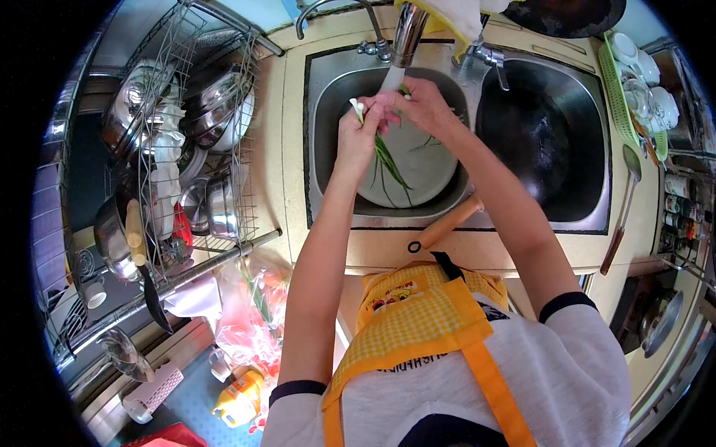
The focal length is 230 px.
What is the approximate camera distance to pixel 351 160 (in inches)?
11.16

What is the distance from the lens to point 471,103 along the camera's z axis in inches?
15.33

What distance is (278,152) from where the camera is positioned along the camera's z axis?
472mm

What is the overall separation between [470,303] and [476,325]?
0.029 metres

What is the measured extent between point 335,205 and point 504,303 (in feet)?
1.138

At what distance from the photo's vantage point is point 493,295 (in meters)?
0.363

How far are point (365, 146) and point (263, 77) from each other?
0.436m

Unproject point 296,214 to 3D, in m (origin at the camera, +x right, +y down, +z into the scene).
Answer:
(-0.196, -0.051, 0.506)

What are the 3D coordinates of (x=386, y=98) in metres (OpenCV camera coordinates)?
(0.007, -0.183, 0.266)

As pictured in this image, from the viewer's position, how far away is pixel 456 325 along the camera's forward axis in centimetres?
19.3

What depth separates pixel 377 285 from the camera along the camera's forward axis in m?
0.422

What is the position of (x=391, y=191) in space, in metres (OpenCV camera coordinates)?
(0.023, -0.105, 0.534)

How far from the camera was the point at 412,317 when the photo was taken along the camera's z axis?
0.227m

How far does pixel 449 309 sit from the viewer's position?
0.696ft

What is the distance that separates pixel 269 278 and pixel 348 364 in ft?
1.294

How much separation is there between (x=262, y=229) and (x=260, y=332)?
0.261m

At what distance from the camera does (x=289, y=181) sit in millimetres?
488
